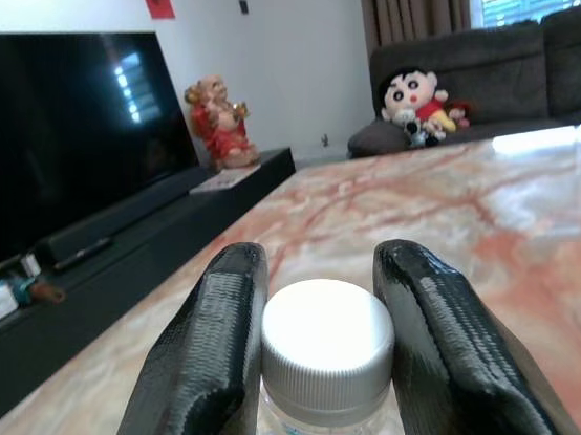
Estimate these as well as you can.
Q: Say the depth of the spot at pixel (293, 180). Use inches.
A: Looks like 31.9 in.
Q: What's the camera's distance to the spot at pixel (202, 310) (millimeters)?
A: I'd say 70 mm.
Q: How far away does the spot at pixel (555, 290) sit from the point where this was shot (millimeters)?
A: Around 305 mm.
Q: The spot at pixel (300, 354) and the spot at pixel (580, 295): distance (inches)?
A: Roughly 11.7 in in a straight line.
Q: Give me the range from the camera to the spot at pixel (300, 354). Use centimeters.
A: Estimated at 7.7 cm.
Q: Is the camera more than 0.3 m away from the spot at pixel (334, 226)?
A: Yes.
